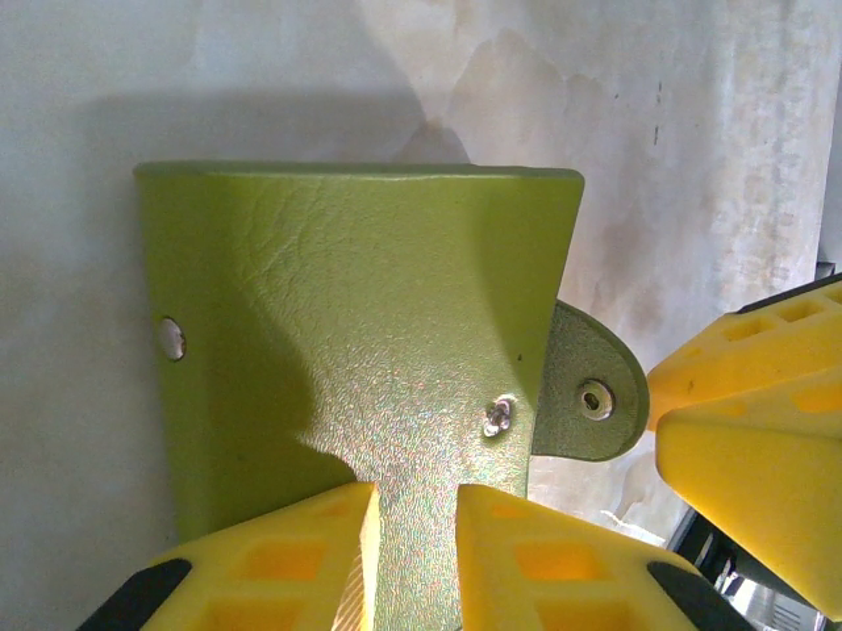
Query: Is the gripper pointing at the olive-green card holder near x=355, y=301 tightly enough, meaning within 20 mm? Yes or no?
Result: no
